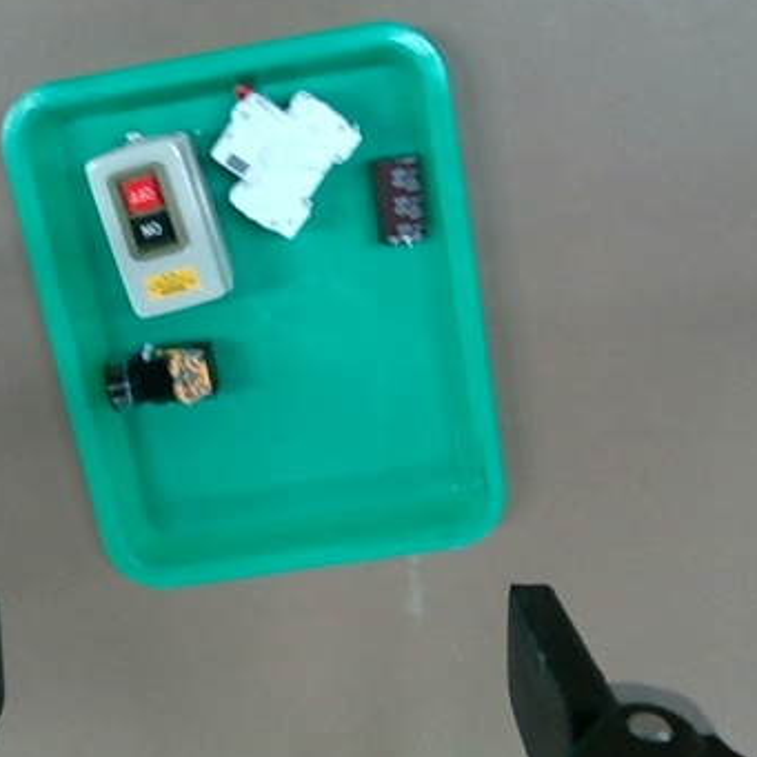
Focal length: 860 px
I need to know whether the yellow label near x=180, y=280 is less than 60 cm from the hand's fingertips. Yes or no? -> Yes
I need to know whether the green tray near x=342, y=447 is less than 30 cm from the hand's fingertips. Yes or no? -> No
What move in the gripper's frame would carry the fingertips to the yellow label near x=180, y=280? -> Left by 6.6 cm; up by 3.3 cm; forward by 33.5 cm
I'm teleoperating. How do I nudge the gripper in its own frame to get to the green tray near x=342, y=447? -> Right by 2.9 cm; down by 8.4 cm; forward by 40.1 cm
